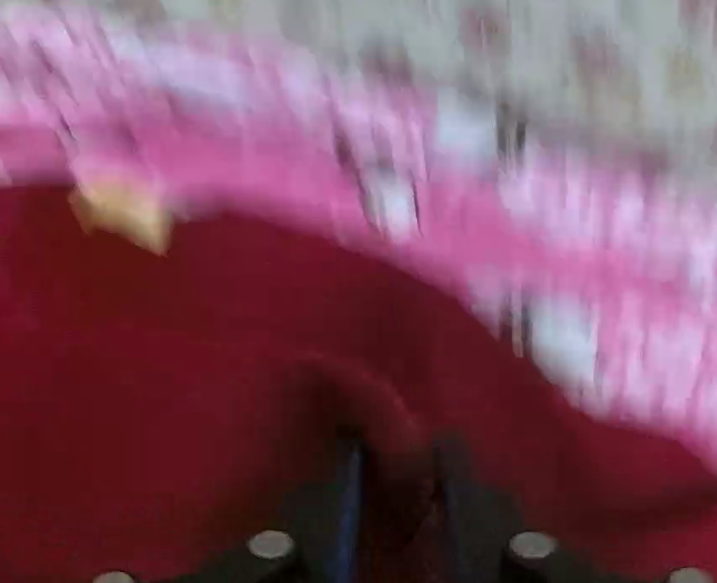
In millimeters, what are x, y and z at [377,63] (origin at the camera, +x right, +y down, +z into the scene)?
(8, -111, 235)

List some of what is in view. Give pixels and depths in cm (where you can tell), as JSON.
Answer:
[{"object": "red garment", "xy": [37, 377]}, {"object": "small tan tag", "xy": [122, 212], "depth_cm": 22.6}, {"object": "pink blanket", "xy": [670, 260], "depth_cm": 24.9}]

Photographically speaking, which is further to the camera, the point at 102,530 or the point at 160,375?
the point at 160,375

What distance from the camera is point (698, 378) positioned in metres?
0.210

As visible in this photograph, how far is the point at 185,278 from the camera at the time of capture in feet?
0.681

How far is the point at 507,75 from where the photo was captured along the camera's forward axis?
0.237 meters

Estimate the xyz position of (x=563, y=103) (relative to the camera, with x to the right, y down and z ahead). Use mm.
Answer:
(103, -97, 237)

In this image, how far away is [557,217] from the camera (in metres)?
0.254

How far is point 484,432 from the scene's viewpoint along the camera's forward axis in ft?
0.536

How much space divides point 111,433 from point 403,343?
0.357ft

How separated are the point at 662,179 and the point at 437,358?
6.96 inches

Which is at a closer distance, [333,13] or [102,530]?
[102,530]

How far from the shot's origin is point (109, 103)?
0.244m

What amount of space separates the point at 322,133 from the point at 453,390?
13.9 centimetres

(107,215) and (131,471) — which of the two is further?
(107,215)

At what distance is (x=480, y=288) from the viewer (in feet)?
0.786

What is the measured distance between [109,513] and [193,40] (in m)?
0.216

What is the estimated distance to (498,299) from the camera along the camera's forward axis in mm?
237
